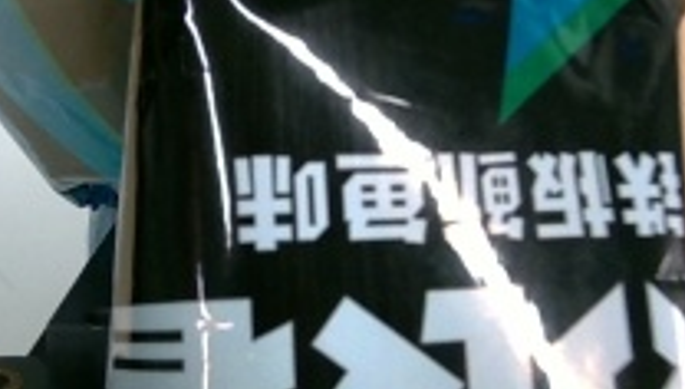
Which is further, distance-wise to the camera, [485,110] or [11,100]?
[11,100]

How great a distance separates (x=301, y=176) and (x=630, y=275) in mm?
30

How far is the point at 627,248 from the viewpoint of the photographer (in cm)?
6.4

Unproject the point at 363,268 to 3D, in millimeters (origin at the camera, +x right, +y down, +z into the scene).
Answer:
(2, 6, 61)

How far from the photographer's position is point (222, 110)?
0.060 meters

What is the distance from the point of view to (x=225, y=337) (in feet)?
0.195

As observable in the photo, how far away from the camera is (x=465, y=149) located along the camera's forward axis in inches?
2.50

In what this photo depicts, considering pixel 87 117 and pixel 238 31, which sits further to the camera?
pixel 87 117

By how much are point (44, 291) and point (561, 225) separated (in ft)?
0.707

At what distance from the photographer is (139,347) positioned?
61 millimetres

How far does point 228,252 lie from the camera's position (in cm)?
6.0

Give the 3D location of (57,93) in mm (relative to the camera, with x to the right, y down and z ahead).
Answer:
(-35, -12, 86)

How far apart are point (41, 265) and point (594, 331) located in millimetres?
219

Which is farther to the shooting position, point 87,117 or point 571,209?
point 87,117

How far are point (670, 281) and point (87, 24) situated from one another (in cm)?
6.2

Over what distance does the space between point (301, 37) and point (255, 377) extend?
29 millimetres

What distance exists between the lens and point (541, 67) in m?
0.065

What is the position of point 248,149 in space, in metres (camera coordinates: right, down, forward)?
(-0.008, -0.004, 0.060)

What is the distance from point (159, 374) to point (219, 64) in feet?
0.088

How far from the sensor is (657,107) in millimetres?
66

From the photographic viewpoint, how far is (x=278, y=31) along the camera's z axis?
6.1 centimetres
